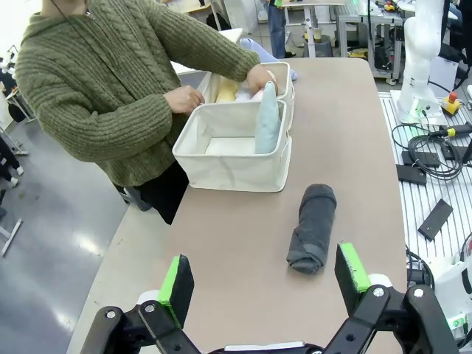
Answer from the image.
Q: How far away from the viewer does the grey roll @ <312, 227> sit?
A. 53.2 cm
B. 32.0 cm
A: A.
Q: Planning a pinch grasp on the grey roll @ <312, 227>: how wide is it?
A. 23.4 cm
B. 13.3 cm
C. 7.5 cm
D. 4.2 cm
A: C.
